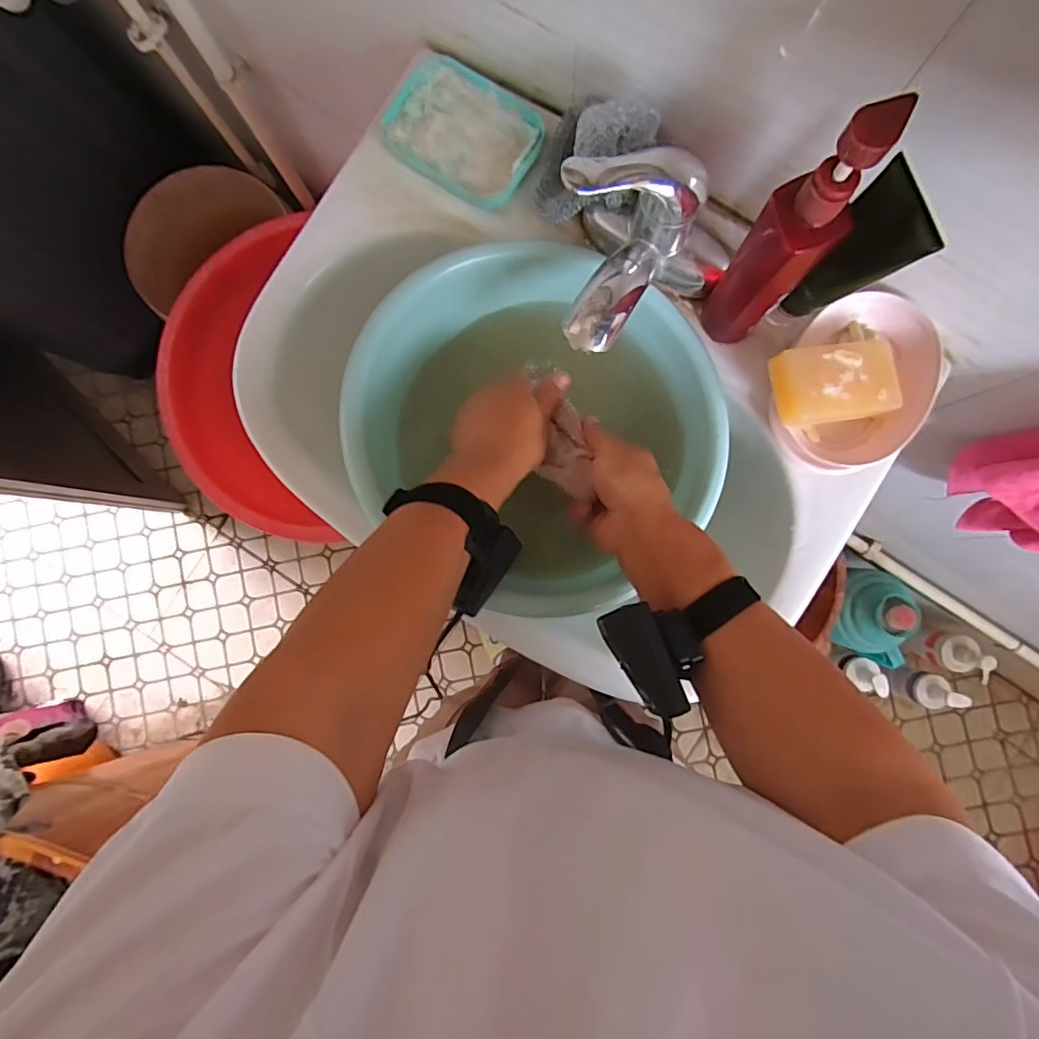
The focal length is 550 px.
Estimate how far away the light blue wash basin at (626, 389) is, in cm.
49.1
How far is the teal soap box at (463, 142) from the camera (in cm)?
49.2
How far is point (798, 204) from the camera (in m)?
0.355
